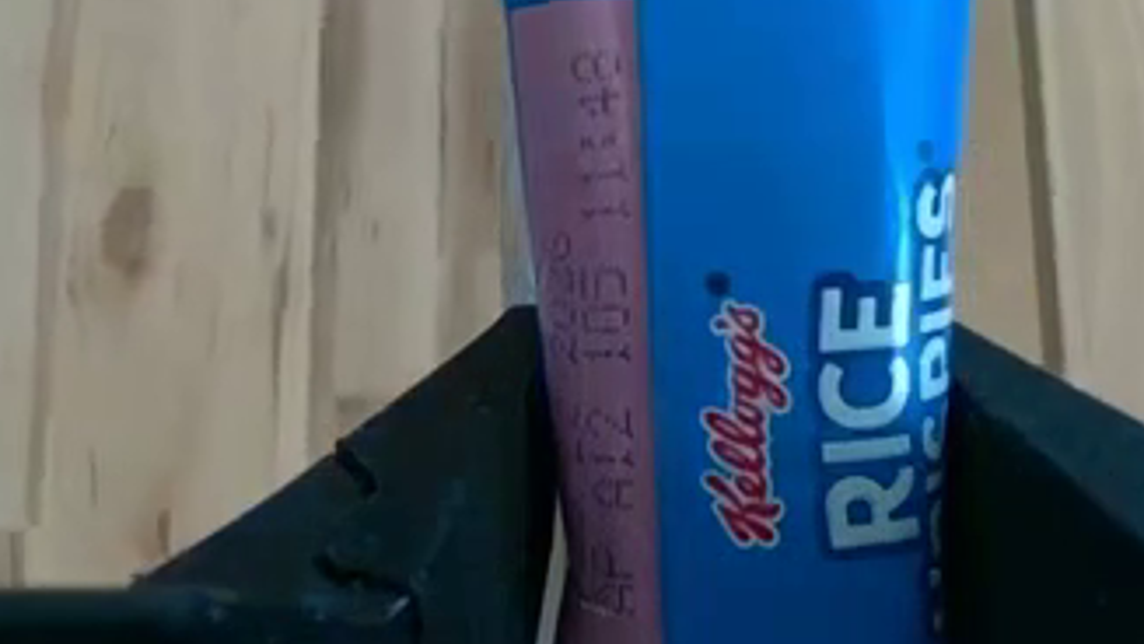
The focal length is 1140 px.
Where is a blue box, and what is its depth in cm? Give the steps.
Position in the image: (753, 295)
Opposite edges: (544, 344), (949, 344)
Size in pixels = 949 − 544 = 405 px
Physical size ≈ 3.0 cm
Depth = focal length × physical size ÷ size in pixels = 1140 × 3.0 ÷ 405 = 8.4 cm
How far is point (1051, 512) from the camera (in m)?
0.070
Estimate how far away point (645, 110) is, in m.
0.079
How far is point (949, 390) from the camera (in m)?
0.086
